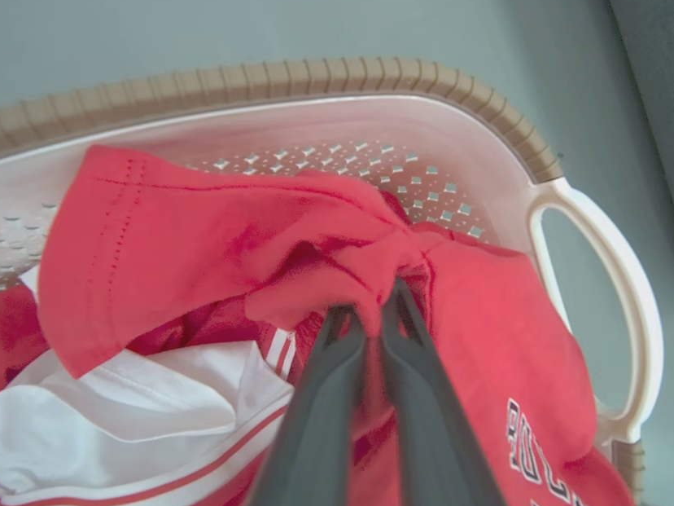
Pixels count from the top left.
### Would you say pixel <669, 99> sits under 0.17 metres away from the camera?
no

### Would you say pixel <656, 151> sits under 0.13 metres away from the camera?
no

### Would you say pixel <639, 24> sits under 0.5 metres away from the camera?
yes

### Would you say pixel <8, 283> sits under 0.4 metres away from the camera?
yes

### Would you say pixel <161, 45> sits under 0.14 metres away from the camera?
no

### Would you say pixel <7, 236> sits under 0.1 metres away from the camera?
no

